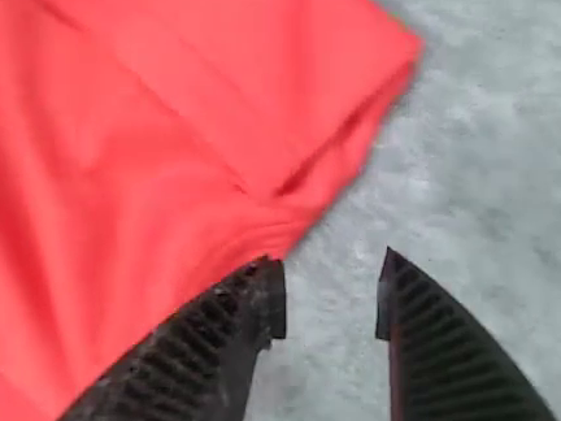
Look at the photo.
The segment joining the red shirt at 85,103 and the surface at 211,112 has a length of 4.3 cm.
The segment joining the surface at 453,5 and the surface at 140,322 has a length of 15.8 cm.
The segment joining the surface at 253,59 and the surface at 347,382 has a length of 12.5 cm.
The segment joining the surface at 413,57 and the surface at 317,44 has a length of 3.3 cm.
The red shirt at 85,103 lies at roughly 20.4 cm from the camera.
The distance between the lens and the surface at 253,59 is 20.2 cm.
